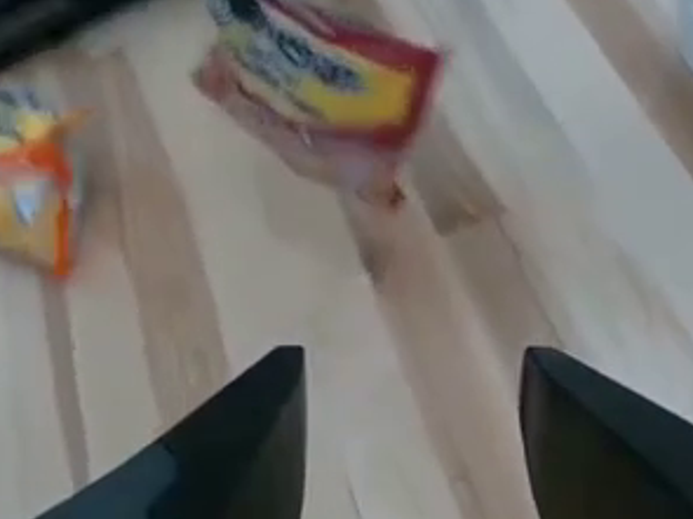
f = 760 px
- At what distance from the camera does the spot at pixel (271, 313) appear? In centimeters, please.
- About 42.3 cm
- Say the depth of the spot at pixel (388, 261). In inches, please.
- About 16.4 in
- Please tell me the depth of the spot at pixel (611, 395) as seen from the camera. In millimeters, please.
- About 87 mm
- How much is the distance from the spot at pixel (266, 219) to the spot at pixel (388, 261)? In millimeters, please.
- About 83 mm
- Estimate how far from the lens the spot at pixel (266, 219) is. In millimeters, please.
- About 453 mm
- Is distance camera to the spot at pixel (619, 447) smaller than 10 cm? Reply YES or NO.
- YES
